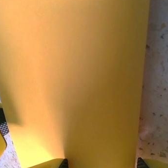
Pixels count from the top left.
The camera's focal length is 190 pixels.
how far is the hand from the paper at (65,74) at the finger tips
[cm] Format: JSON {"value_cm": 4.9}
